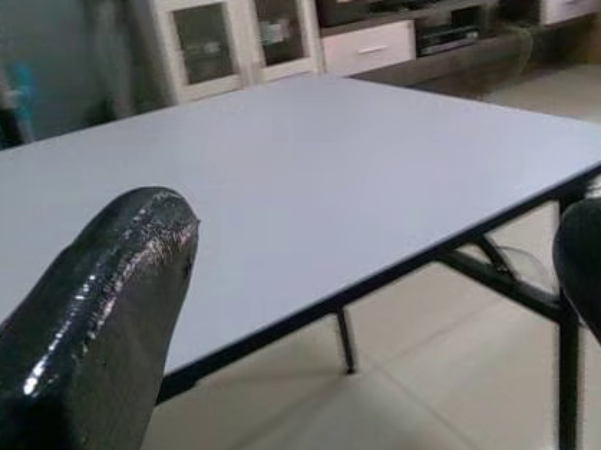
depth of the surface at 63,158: 880 millimeters
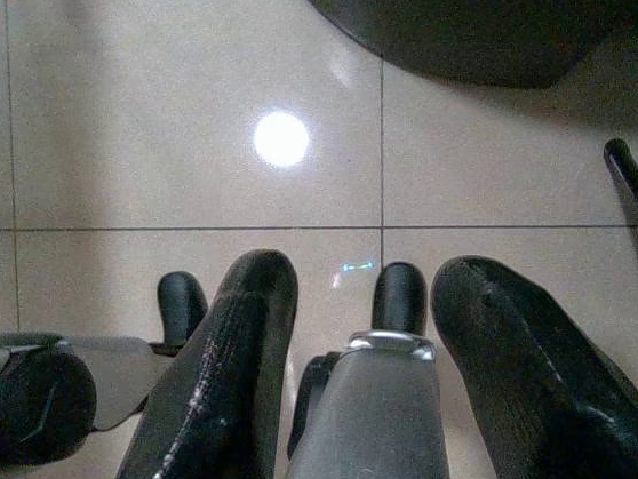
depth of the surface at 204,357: 64 millimeters
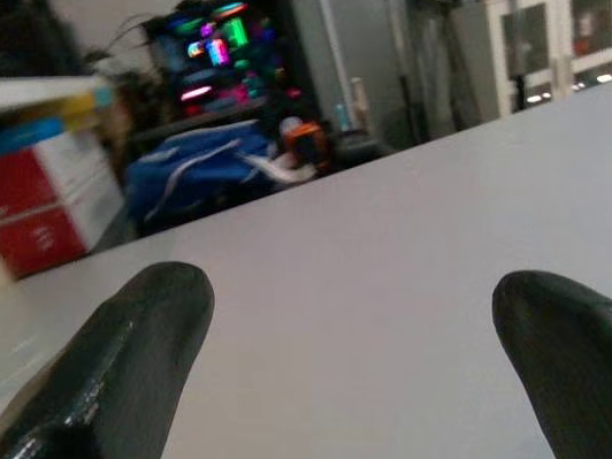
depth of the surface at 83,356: 65 millimeters
